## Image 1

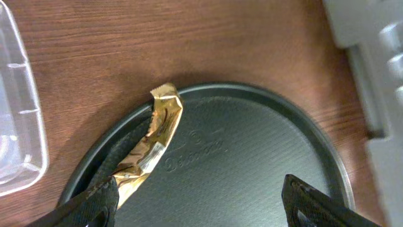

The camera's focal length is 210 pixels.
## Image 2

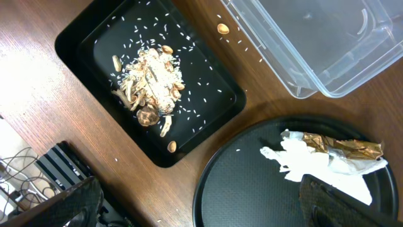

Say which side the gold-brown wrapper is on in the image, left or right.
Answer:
right
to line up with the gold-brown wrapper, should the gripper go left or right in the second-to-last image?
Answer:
left
